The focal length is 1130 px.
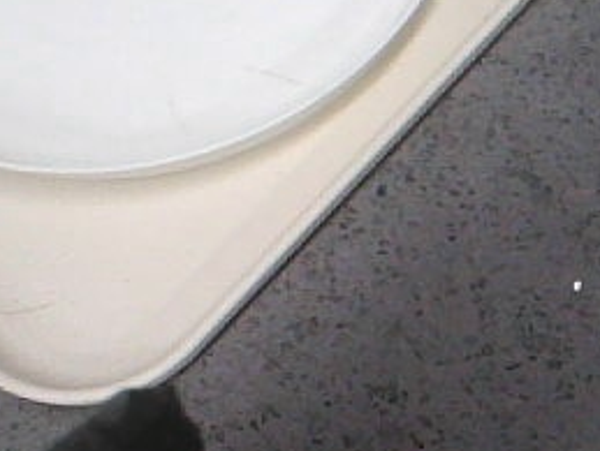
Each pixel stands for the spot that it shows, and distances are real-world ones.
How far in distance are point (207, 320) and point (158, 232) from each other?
29mm

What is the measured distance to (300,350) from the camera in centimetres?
27.1

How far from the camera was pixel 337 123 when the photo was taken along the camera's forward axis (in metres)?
0.292

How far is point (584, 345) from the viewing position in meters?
0.262

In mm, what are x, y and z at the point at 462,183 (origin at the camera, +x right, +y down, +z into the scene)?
(41, -10, 283)

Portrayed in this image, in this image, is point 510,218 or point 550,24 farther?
point 550,24

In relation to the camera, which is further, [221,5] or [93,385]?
[221,5]

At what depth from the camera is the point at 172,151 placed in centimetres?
29.2

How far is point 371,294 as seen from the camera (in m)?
0.274

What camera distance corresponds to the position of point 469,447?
0.256m

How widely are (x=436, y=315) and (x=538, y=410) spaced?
3.3 cm

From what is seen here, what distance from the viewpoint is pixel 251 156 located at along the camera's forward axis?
0.292 m

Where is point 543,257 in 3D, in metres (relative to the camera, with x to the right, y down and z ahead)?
(0.059, 0.008, 0.272)

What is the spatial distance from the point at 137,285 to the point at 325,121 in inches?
2.46

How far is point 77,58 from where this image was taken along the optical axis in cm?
30.8

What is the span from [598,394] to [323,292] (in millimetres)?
70

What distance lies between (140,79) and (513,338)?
0.118 meters

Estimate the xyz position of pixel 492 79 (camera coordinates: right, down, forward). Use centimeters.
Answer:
(5.0, -3.8, 29.4)

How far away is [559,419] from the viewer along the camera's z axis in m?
0.256

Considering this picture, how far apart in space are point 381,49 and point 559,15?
0.168 ft
